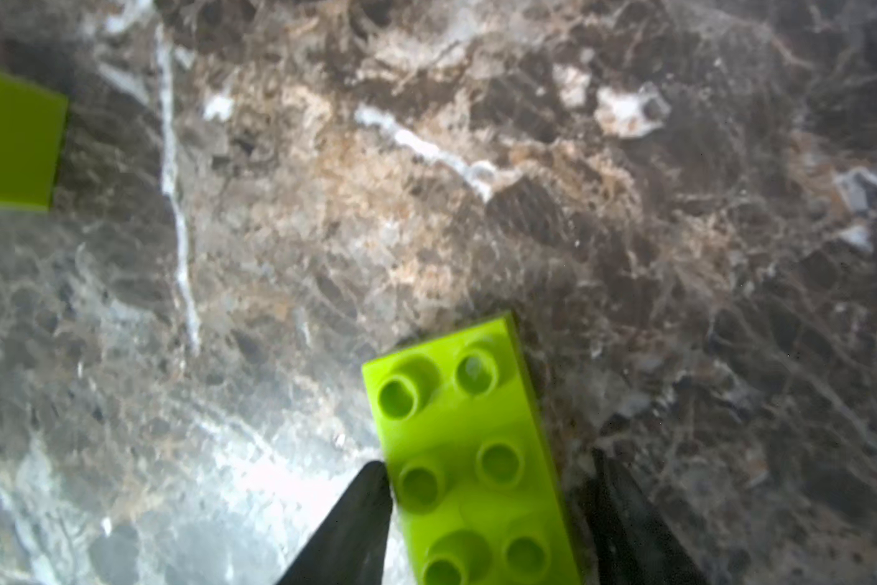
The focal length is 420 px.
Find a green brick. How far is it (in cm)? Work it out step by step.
Pixel: (474, 480)
Opposite edges: (395, 496), (550, 456)
Span in pixels = √((550 - 395)² + (496 - 456)²) = 160 px
True span ≈ 3.2 cm
Depth = focal length · true span / span in pixels = 420 · 3.2 / 160 = 8.4 cm
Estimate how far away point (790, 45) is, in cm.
9.8
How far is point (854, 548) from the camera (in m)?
0.09
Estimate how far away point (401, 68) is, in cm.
11.0
